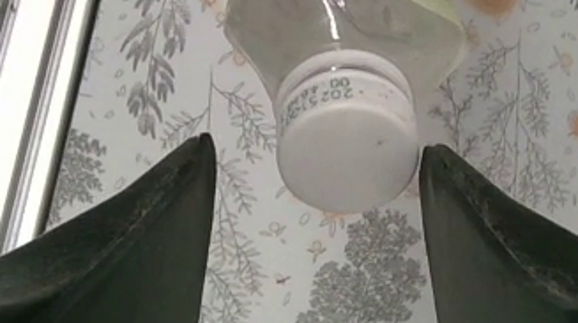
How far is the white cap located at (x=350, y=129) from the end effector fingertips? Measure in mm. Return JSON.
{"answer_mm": 14}
